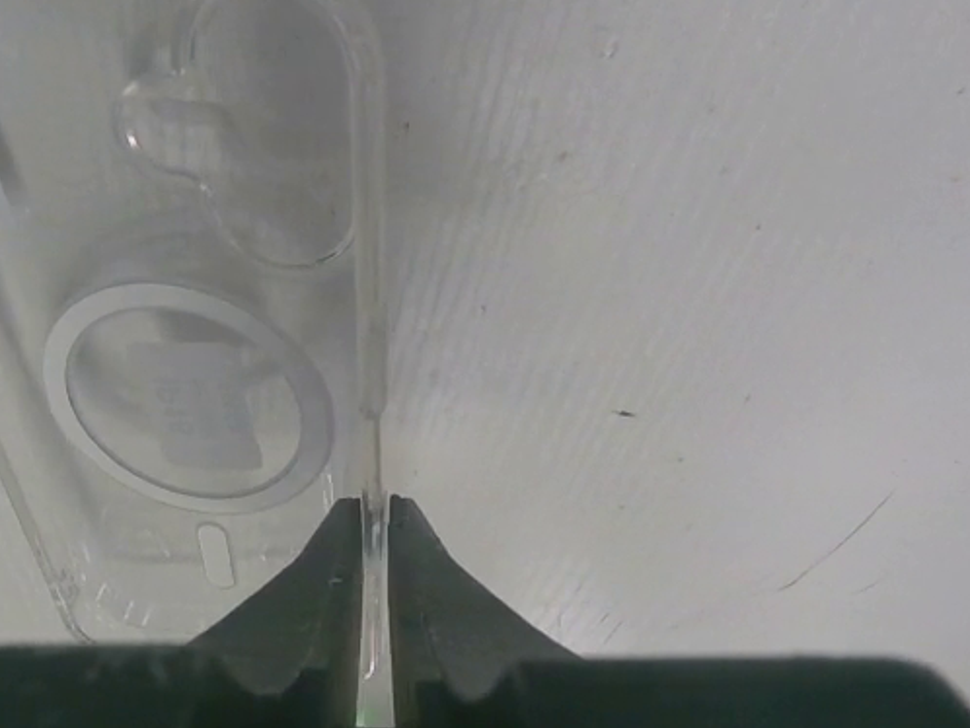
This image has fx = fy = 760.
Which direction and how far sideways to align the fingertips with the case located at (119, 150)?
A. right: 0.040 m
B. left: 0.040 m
B. left: 0.040 m
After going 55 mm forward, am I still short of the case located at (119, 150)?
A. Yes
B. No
B. No
